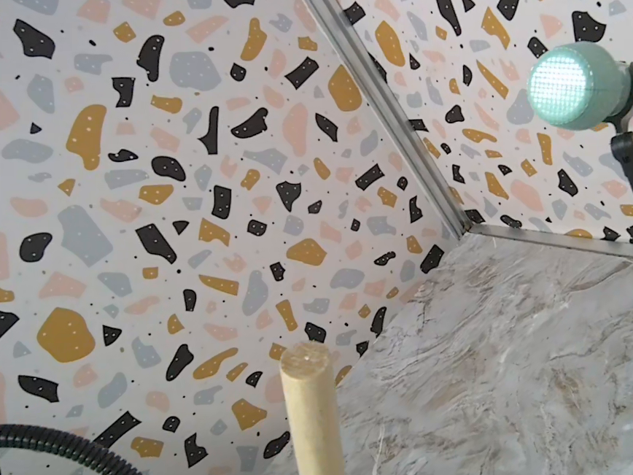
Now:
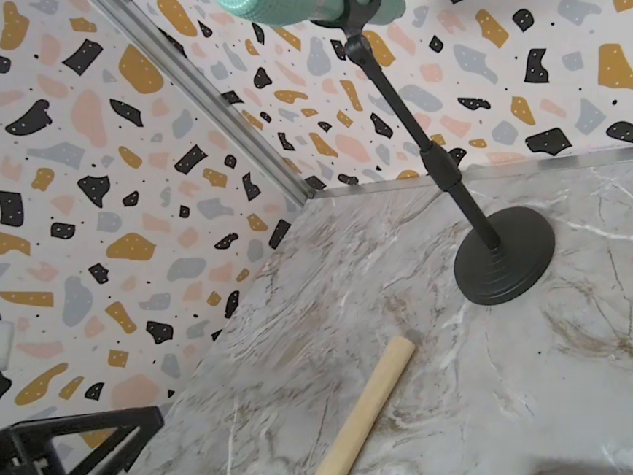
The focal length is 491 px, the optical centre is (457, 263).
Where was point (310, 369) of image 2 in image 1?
[463, 423]
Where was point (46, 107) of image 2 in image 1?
[265, 115]
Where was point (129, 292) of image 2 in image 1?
[297, 292]
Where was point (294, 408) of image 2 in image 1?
[444, 462]
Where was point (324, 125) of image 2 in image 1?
[504, 169]
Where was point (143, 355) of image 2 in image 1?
[297, 352]
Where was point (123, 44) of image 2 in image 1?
[336, 64]
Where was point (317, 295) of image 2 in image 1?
[474, 341]
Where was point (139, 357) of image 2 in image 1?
[294, 353]
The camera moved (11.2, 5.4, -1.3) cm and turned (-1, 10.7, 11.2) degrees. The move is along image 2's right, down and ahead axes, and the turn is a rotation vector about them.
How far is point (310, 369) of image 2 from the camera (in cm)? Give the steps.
In image 1: (463, 423)
Lens distortion: small, but non-square pixels can throw off triangulation
Depth by eye ≈ 60.3 cm
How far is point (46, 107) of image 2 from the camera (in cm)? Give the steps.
In image 1: (265, 115)
Lens distortion: small, but non-square pixels can throw off triangulation
Depth by eye ≈ 67.6 cm
